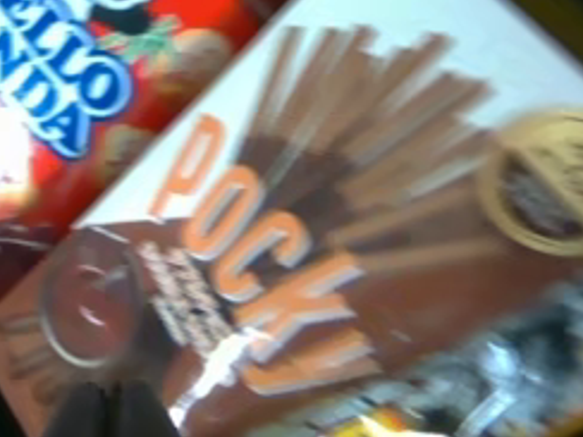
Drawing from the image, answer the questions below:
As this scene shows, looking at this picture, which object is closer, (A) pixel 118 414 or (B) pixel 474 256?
(A) pixel 118 414

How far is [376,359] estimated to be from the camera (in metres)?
0.159

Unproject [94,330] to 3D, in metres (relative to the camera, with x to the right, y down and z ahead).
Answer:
(-0.045, 0.026, 0.175)

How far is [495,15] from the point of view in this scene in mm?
150

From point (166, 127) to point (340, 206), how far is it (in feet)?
0.152

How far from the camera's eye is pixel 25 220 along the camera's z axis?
7.09 inches

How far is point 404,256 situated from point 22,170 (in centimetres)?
8.7

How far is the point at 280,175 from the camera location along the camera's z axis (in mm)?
162

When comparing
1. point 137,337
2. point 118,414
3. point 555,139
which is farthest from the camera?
point 137,337

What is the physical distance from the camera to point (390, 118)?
0.156m

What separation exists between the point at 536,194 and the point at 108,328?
0.091 m

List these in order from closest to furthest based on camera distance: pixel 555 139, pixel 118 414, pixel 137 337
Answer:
pixel 118 414
pixel 555 139
pixel 137 337

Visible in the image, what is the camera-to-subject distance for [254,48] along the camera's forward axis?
0.534 feet

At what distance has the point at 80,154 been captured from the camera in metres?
0.175

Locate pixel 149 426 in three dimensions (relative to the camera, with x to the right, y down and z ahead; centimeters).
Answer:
(-1.5, 2.2, 8.3)

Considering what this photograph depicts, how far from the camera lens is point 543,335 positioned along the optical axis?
0.181 metres

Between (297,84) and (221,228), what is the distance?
1.32 inches

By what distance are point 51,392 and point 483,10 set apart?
123 mm

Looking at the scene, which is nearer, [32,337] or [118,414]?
[118,414]

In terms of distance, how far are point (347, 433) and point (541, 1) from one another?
4.14 inches

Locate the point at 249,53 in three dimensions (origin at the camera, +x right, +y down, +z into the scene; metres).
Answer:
(-0.009, -0.034, 0.163)

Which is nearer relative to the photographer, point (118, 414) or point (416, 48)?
point (118, 414)

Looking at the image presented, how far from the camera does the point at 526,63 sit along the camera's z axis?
149 mm
